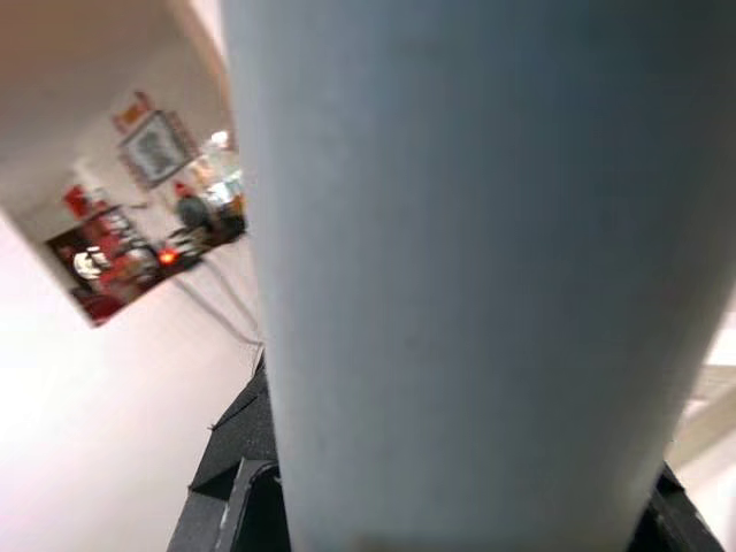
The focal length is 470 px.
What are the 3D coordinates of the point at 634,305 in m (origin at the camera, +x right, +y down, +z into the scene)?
(0.032, 0.004, 0.056)

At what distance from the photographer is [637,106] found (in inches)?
1.95

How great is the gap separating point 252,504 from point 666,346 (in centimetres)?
5.8

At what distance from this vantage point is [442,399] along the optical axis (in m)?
0.05

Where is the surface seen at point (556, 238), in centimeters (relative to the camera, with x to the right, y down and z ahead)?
(2.3, -0.4, 5.6)

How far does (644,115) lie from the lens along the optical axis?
0.05 m

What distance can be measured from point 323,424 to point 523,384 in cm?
2.5

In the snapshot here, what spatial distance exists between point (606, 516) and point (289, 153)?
0.218ft

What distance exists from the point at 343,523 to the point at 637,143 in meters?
0.06

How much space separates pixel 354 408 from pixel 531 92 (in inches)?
1.66

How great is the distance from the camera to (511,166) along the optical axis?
5.4cm

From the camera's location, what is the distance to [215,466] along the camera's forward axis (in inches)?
2.75

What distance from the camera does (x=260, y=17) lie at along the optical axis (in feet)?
0.19

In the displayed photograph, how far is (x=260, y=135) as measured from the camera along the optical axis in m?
0.06

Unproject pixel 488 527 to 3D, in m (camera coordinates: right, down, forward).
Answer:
(0.016, 0.033, 0.061)

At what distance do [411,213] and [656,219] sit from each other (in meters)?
0.03

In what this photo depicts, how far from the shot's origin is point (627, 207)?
5.5 cm

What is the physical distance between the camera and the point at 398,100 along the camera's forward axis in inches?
2.18

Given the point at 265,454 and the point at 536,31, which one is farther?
the point at 265,454
